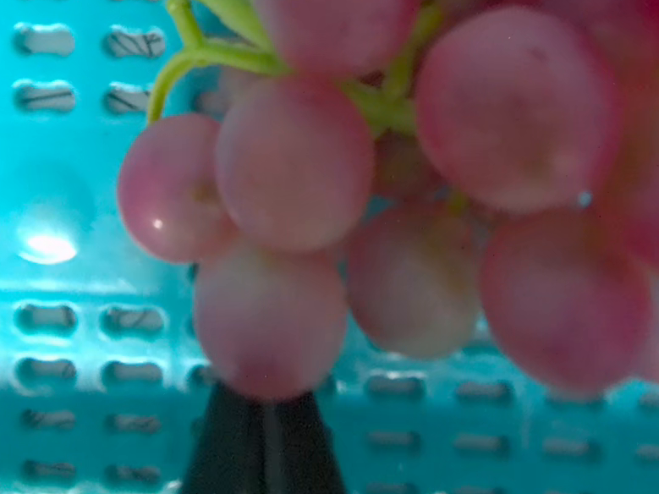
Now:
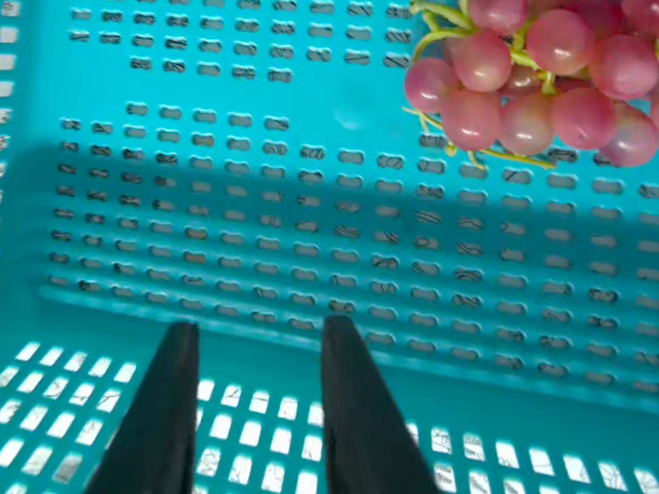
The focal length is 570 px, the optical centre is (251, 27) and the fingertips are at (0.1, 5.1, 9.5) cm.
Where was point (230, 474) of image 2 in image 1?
out of view
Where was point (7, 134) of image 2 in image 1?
out of view
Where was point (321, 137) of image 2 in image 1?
out of view
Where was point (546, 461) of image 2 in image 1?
out of view
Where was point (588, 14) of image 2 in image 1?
[582, 12]
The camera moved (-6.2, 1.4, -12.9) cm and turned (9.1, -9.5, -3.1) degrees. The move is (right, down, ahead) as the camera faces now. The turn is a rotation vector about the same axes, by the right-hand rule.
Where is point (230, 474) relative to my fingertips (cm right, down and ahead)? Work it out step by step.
Match in image 1: out of view, so can't triangulate
Estimated depth ≈ 18.2 cm
Right of the camera ≈ -0.7 cm
Down from the camera ≈ 13.3 cm
Offset = (right, down, depth) − fingertips = (-0.7, 13.3, 18.2) − (0.1, 5.1, 9.5) = (-0.8, 8.2, 8.7) cm
Between the fingers? no
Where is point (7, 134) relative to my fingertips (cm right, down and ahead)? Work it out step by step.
Match in image 1: out of view, so can't triangulate
Estimated depth ≈ 24.5 cm
Right of the camera ≈ -10.5 cm
Down from the camera ≈ 4.3 cm
Offset = (right, down, depth) − fingertips = (-10.5, 4.3, 24.5) − (0.1, 5.1, 9.5) = (-10.6, -0.8, 15.0) cm
Between the fingers? no
